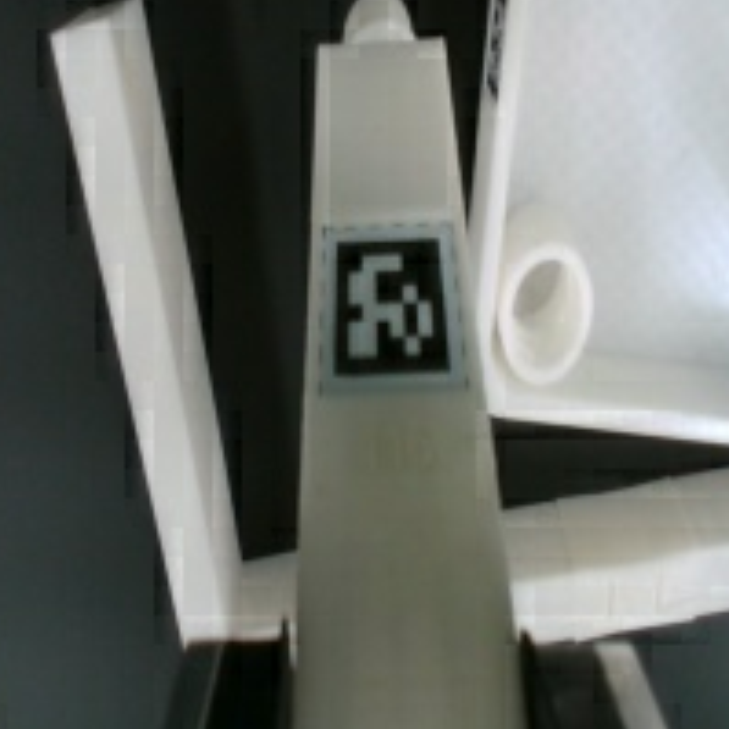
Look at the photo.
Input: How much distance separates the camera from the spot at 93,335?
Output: It's 254 millimeters away.
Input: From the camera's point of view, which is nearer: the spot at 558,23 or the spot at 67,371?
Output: The spot at 558,23 is closer to the camera.
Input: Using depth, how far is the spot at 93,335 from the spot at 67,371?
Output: Estimated: 17 millimeters.
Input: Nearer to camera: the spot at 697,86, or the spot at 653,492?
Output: It looks like the spot at 697,86 is nearer.
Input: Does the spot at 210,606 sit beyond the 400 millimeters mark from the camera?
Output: nope
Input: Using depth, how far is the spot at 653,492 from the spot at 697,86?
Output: approx 103 millimeters
